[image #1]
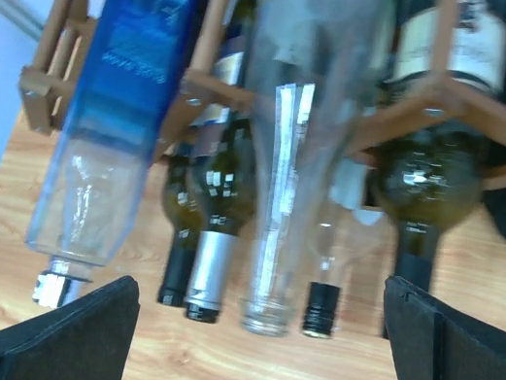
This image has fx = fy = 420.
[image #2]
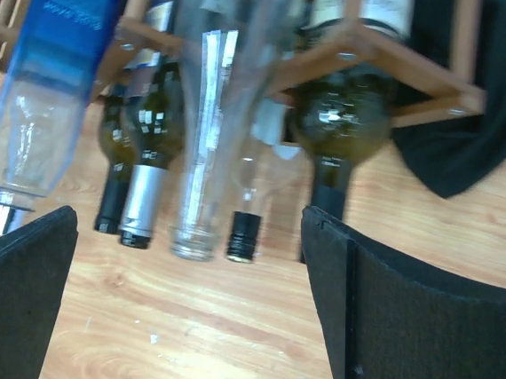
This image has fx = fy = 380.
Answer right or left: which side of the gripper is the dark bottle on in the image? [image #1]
right

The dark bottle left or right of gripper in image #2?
right

